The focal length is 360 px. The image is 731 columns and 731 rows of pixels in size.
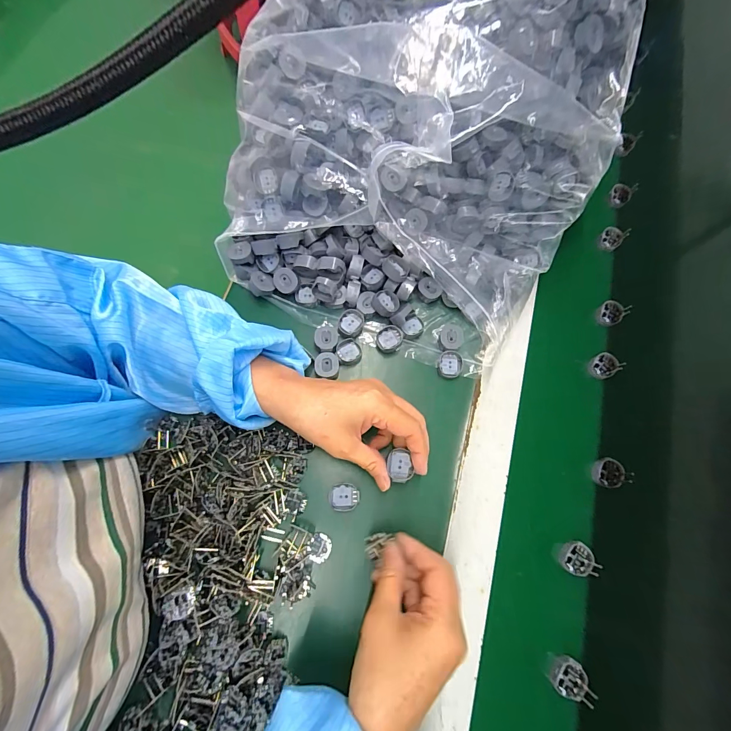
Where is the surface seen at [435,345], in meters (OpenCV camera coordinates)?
(0.078, -0.023, 0.403)

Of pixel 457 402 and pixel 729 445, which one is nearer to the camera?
pixel 457 402

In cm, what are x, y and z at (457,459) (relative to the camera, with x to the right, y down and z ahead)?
(9.3, 9.5, 36.4)

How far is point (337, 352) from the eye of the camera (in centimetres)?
38.5

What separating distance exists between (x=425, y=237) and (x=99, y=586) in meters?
0.389

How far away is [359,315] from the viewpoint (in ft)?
1.297

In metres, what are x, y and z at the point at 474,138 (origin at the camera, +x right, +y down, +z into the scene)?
(0.110, -0.231, 0.366)

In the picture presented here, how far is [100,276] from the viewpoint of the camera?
1.077 ft

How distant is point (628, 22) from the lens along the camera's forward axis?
0.343 m

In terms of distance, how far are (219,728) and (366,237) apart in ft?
1.486

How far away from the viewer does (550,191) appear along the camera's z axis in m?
0.371

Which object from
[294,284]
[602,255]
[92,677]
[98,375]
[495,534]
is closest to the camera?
[92,677]

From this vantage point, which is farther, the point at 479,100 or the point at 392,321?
the point at 392,321

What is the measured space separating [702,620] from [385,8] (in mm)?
784

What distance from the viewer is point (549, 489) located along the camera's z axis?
14.94 inches

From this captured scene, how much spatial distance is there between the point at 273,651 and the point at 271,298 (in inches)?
13.08

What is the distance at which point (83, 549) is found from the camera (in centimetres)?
24.7

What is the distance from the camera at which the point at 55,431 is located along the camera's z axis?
236mm

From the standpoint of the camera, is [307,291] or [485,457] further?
[307,291]

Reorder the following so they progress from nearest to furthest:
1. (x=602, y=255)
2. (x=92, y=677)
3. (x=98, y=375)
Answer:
(x=92, y=677) → (x=98, y=375) → (x=602, y=255)

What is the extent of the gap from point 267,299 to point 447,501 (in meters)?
0.288

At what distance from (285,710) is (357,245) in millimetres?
389

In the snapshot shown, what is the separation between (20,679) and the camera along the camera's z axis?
182 mm
